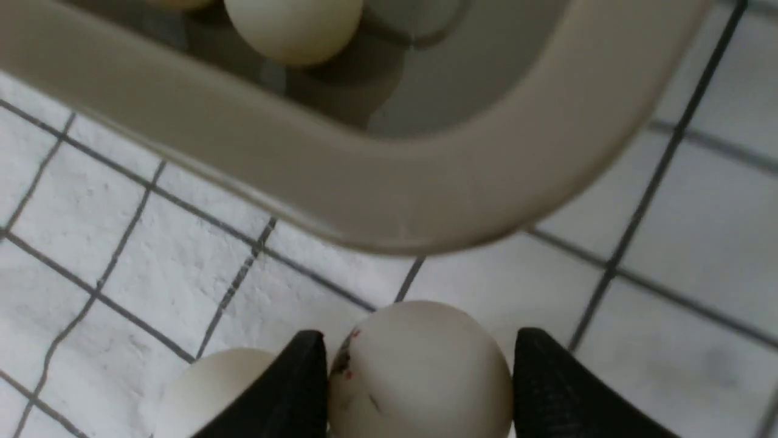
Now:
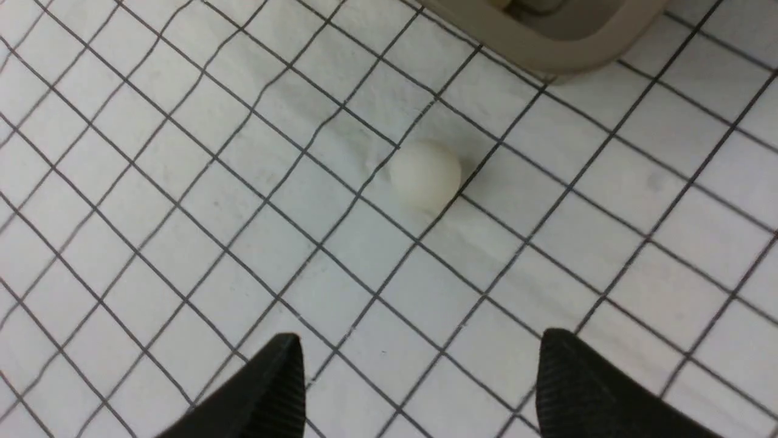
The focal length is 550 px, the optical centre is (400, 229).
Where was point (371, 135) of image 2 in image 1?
[148, 348]
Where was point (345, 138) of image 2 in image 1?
[101, 360]
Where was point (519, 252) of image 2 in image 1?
out of view
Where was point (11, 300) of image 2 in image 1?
out of view
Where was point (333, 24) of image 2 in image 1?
[68, 143]
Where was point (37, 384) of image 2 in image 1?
out of view
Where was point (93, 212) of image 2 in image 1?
out of view
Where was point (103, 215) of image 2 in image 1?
out of view
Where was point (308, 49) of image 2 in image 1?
[31, 197]
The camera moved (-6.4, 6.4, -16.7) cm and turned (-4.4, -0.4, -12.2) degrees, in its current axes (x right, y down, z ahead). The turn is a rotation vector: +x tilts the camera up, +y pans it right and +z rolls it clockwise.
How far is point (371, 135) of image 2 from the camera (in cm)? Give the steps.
Same point in image 1: (148, 348)
Lens distortion: small
Without the rotation = (148, 348) rotated by (4.4, 0.4, 12.2) degrees = (140, 250)
Shift in x = 140 - 371 = -231 px
Pixels from centre = 140 - 400 = -260 px
Depth = (focal length × move right - pixels from centre × move ahead) / shift = (550 × (-6.4) - (-260) × (-16.7)) / (-231) = (-3520 - 4342) / (-231) = -7862 / (-231) = 34.0 cm
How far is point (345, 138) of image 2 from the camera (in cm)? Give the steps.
Same point in image 1: (101, 360)
Lens distortion: small
Without the rotation = (101, 360) rotated by (4.4, 0.4, 12.2) degrees = (93, 252)
Shift in x = 93 - 345 = -252 px
Pixels from centre = 93 - 400 = -307 px
Depth = (focal length × move right - pixels from centre × move ahead) / shift = (550 × (-6.4) - (-307) × (-16.7)) / (-252) = (-3520 - 5126.9) / (-252) = -8646.9 / (-252) = 34.3 cm
